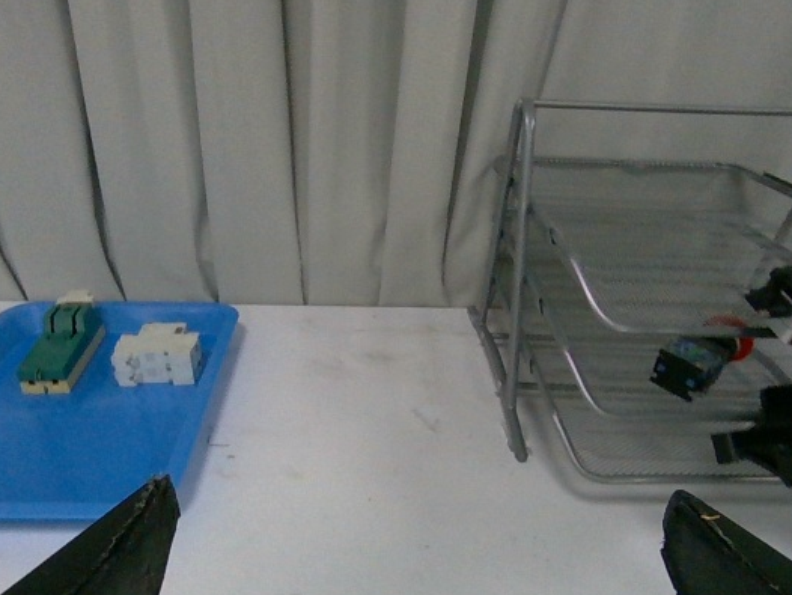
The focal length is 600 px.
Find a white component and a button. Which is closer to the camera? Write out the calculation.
White component: pixel (157, 356), depth ~ 56.7 cm
Button: pixel (697, 362), depth ~ 38.6 cm
Comparison: 38.6 < 56.7
Answer: button
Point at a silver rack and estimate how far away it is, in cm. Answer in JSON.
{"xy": [597, 289], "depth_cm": 37.6}
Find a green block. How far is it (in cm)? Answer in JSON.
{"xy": [62, 350], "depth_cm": 58.6}
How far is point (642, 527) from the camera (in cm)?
44.0
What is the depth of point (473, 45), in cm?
58.3
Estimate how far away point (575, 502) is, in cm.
46.3
